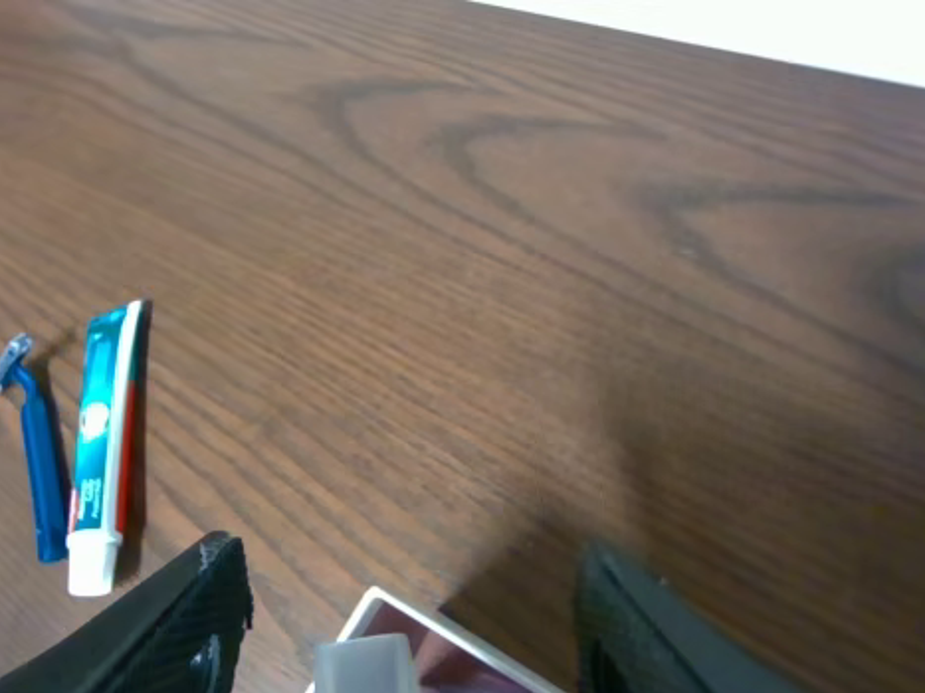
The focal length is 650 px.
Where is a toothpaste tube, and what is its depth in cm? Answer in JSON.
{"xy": [102, 472], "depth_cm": 28.1}
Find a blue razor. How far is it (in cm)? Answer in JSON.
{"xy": [8, 373], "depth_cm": 32.4}
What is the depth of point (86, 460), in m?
0.286
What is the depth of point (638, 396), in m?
0.261
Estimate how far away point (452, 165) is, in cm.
33.4
